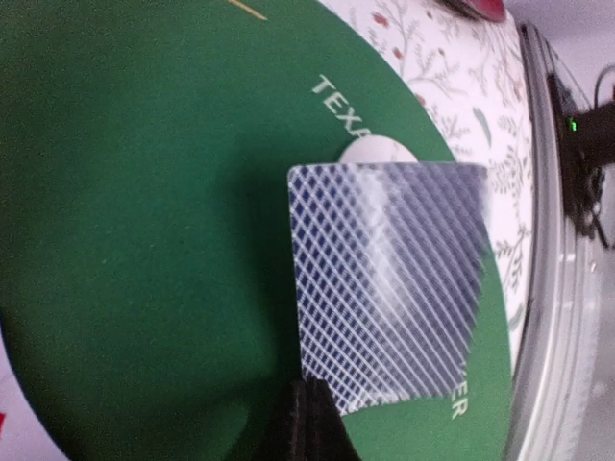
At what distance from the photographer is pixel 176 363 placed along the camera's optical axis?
0.084 m

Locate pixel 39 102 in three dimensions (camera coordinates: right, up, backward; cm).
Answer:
(-8.7, 4.1, -7.8)

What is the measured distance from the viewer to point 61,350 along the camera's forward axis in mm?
70

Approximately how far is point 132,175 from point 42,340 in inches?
2.22

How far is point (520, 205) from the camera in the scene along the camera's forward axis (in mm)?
181

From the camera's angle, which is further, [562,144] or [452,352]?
[562,144]

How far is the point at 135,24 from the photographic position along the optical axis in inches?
3.80

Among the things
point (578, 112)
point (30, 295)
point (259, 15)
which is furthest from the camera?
point (578, 112)

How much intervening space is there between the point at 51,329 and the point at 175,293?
0.131ft

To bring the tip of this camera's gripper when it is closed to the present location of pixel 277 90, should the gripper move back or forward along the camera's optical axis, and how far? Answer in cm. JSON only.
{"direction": "forward", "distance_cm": 2.2}

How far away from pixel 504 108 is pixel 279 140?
0.190 metres

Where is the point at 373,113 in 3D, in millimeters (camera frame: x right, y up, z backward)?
(30, 49, -134)

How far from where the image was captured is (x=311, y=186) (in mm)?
82

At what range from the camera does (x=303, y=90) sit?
121 millimetres

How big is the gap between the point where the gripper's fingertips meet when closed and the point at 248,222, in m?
0.057

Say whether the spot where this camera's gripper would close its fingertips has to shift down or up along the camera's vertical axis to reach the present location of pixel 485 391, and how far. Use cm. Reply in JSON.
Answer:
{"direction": "down", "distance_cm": 3.2}

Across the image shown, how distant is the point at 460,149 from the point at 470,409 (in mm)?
135

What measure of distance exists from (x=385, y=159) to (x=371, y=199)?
1.91 inches

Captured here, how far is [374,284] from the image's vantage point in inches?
3.45

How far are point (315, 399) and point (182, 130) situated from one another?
0.090m

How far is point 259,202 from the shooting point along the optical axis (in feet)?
0.343

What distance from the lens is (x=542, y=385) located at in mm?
163

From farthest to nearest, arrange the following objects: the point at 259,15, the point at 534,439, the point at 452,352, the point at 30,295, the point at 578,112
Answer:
the point at 578,112 > the point at 534,439 > the point at 259,15 > the point at 452,352 > the point at 30,295

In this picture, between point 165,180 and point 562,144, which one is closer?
point 165,180

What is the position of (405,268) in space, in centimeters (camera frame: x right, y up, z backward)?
(2.8, -1.2, -8.8)

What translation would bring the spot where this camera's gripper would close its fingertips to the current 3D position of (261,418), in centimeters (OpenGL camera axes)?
(-1.4, -0.8, 0.3)

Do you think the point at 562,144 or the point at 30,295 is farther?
the point at 562,144
